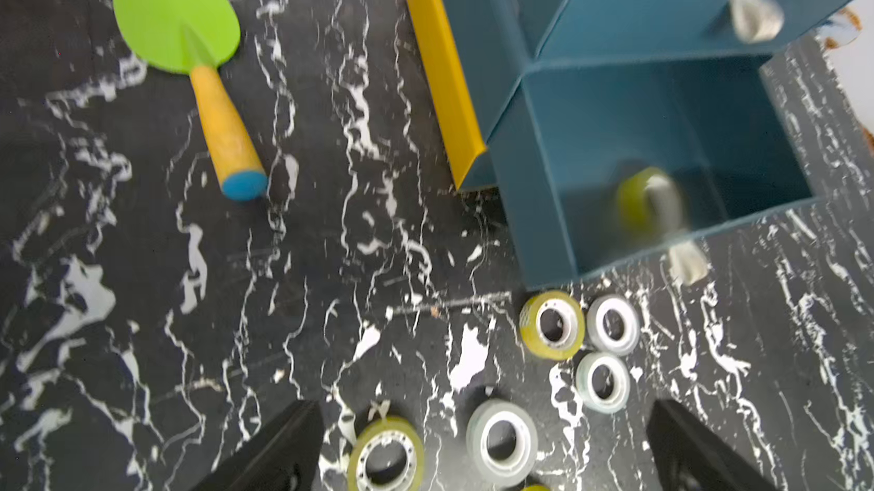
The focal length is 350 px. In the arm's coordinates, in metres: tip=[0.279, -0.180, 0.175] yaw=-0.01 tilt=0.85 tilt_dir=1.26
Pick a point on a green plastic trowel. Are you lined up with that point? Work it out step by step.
Green plastic trowel: at (177, 20)
Spot straight below the gripper: (412, 377)
Error right in the picture ≈ -0.188 m
Error up in the picture ≈ 0.232 m
Picture right, in the arm's axes = (cos(yaw), sin(yaw)) = (cos(-0.01), sin(-0.01)) = (1.000, -0.010)
Picture up, in the arm's axes = (-sin(yaw), cos(yaw)) = (0.010, 1.000)
Move = error right · picture right + error up · picture up = -0.188 · (1.000, -0.010) + 0.232 · (0.010, 1.000) = (-0.186, 0.234) m
New position = tip + move = (0.279, -0.180) + (-0.186, 0.234) = (0.093, 0.054) m
Distance to move = √((-0.186)² + 0.234²) = 0.299 m
Lined up (within 0.02 m)? 0.299 ≥ 0.02, so no
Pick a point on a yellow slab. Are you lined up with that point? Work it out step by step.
Yellow slab: at (438, 52)
Spot straight below the gripper: (412, 377)
Error right in the picture ≈ -0.003 m
Error up in the picture ≈ 0.209 m
Picture right, in the arm's axes = (cos(yaw), sin(yaw)) = (cos(-0.01), sin(-0.01)) = (1.000, -0.010)
Picture up, in the arm's axes = (-sin(yaw), cos(yaw)) = (0.010, 1.000)
Move = error right · picture right + error up · picture up = -0.003 · (1.000, -0.010) + 0.209 · (0.010, 1.000) = (-0.001, 0.209) m
New position = tip + move = (0.279, -0.180) + (-0.001, 0.209) = (0.278, 0.029) m
Distance to move = √((-0.001)² + 0.209²) = 0.209 m
Lined up (within 0.02 m)? 0.209 ≥ 0.02, so no
